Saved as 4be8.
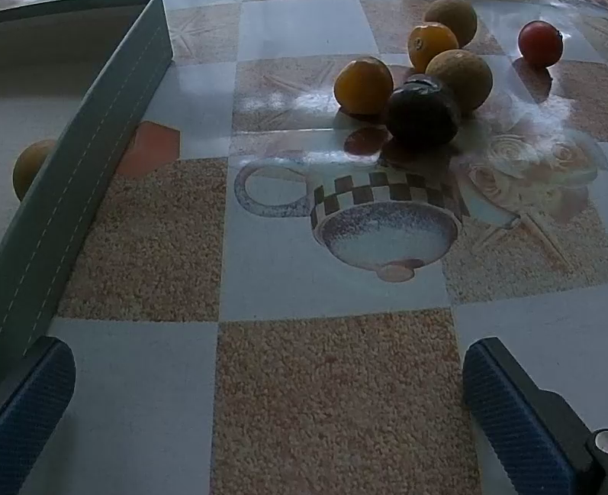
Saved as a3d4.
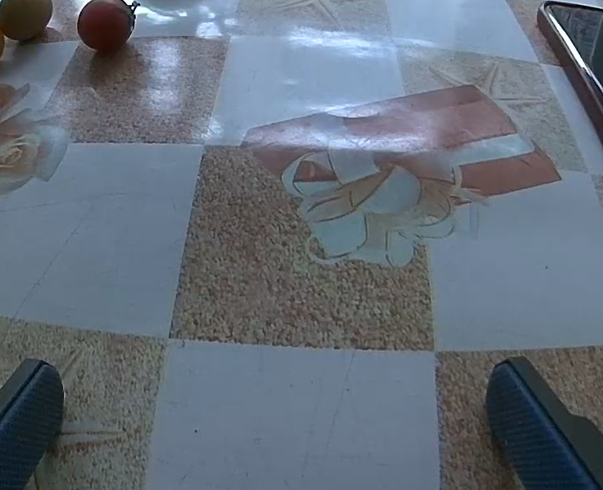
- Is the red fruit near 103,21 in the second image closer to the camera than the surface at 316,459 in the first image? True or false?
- False.
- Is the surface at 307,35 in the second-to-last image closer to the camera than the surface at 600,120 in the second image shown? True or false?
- False.
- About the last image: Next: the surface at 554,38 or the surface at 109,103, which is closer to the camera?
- The surface at 109,103.
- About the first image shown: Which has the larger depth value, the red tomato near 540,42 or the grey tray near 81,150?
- The red tomato.
